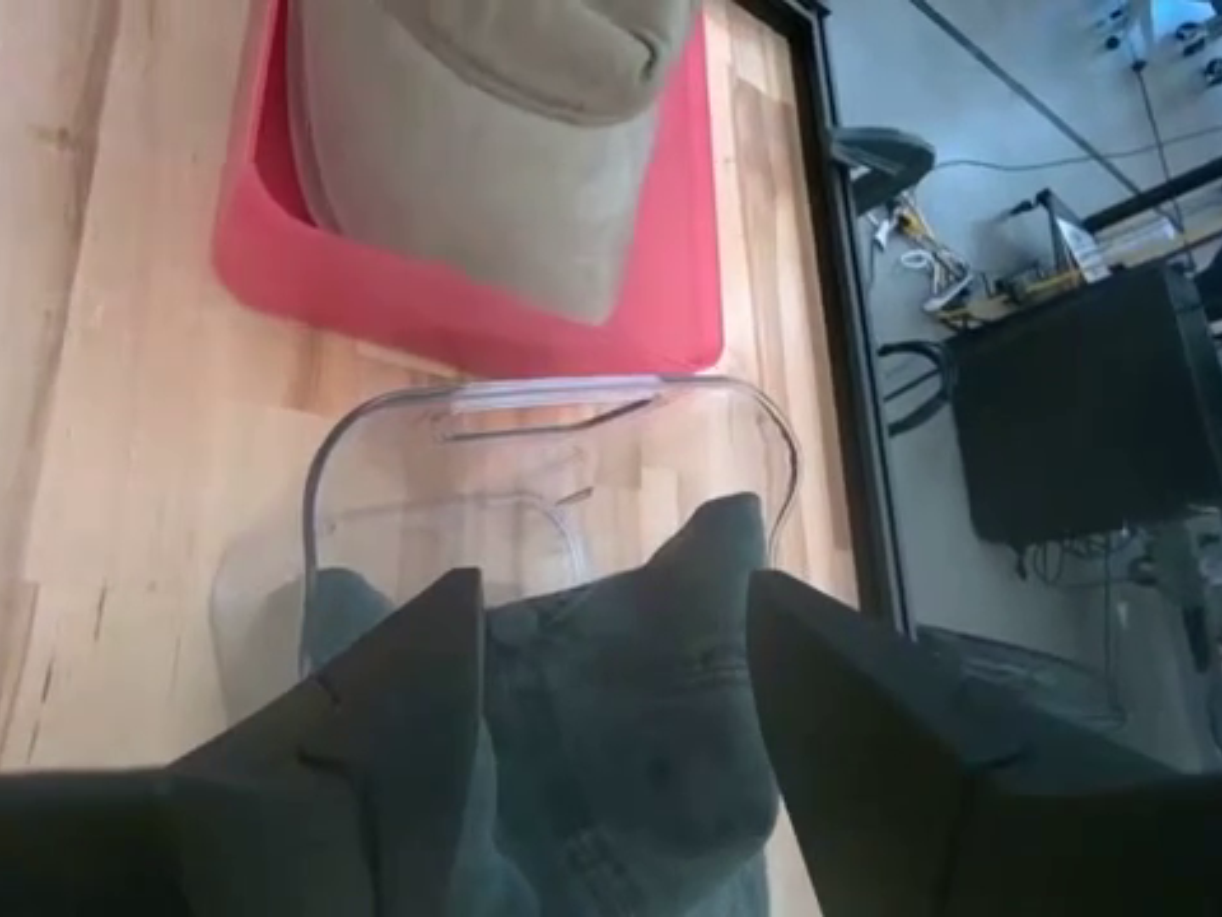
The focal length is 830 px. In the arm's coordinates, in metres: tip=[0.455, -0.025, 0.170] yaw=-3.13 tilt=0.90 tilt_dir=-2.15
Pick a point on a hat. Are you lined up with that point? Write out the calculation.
Hat: at (469, 100)
Where the gripper would land if lowered vertically: (239, 691)
Gap right in the image ≈ 0.025 m
Gap up in the image ≈ 0.177 m
Image right, in the arm's axes = (cos(yaw), sin(yaw)) = (cos(-3.13), sin(-3.13)) = (-1.000, -0.012)
Image up, in the arm's axes = (-sin(yaw), cos(yaw)) = (0.012, -1.000)
Move = gap right · image right + gap up · image up = 0.025 · (-1.000, -0.012) + 0.177 · (0.012, -1.000) = (-0.023, -0.177) m
Goal = tip + move = (0.455, -0.025) + (-0.023, -0.177) = (0.432, -0.202) m
Length of the move = √((-0.023)² + (-0.177)²) = 0.178 m
Lined up (within 0.02 m)? 0.178 ≥ 0.02, so no
